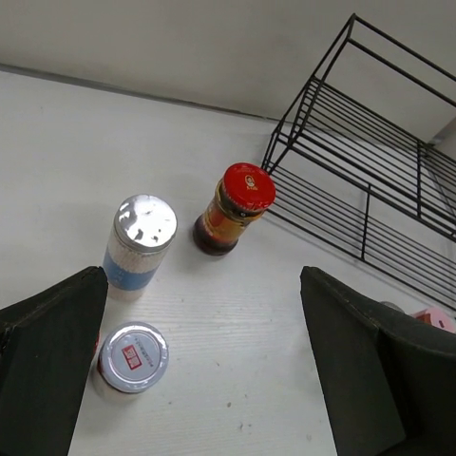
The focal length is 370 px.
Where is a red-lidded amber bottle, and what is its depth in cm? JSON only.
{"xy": [234, 208], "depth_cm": 42.5}
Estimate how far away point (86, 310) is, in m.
0.123
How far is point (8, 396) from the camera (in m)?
0.076
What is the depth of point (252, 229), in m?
0.569
